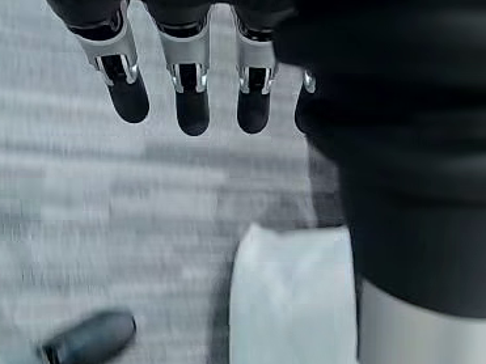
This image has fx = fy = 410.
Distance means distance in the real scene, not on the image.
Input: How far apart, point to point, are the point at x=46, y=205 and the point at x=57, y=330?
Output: 18.0 centimeters
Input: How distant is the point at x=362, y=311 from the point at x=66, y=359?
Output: 53.3 centimeters
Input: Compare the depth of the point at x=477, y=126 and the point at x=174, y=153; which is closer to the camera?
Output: the point at x=477, y=126
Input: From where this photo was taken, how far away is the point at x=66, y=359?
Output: 49.8 centimeters
